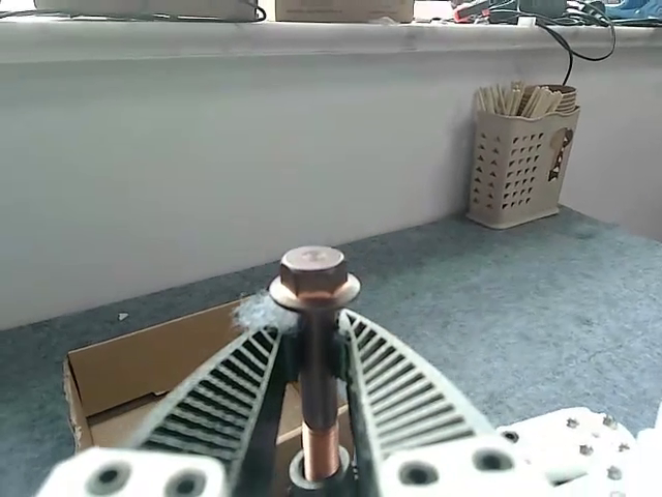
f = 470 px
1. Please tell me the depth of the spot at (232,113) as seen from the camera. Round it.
48 centimeters
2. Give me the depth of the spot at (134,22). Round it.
39 centimeters
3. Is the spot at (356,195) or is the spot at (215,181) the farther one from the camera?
the spot at (356,195)
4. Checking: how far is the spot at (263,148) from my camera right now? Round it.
52 centimeters
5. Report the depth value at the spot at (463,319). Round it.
47 centimeters
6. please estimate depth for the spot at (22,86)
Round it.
39 centimeters
